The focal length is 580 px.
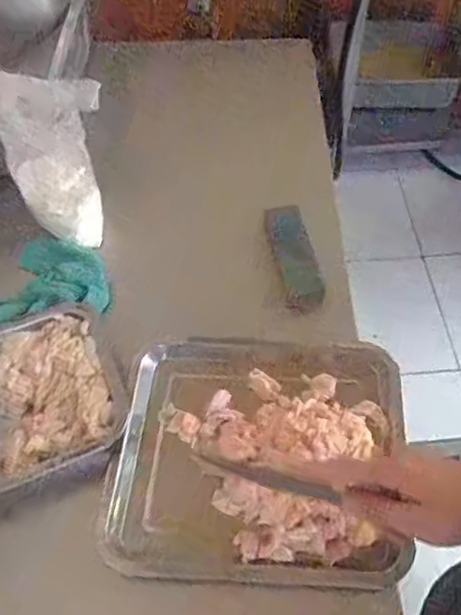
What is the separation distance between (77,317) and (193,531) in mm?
277

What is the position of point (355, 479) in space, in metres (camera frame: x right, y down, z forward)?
(0.104, 0.142, 0.481)

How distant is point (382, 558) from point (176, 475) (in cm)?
22.1

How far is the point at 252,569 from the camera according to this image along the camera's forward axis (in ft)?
1.839

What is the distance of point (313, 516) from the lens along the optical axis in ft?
1.854

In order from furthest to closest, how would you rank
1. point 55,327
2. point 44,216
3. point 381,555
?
point 44,216
point 55,327
point 381,555

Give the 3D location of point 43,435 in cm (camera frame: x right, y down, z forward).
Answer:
(-19.5, 13.4, 63.7)

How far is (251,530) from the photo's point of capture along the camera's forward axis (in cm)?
57.6

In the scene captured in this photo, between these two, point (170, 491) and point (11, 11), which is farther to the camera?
point (11, 11)

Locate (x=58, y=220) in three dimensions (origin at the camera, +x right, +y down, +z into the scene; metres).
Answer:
(-0.225, -0.115, 0.783)

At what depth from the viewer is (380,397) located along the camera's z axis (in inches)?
25.23

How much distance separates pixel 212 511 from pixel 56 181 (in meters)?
0.450

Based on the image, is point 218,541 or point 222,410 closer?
point 218,541

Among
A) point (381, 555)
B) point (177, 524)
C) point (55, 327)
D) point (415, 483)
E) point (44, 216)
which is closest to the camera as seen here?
point (415, 483)

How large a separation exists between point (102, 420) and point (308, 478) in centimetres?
24.1

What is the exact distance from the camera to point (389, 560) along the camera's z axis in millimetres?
535

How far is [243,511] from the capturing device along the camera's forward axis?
586 millimetres

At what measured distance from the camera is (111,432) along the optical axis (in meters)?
0.623

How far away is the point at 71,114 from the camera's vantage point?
2.332ft

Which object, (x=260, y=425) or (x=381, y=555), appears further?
(x=260, y=425)

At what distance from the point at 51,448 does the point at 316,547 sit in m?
0.287

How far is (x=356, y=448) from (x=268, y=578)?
145 mm

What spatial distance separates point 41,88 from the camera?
0.691 meters
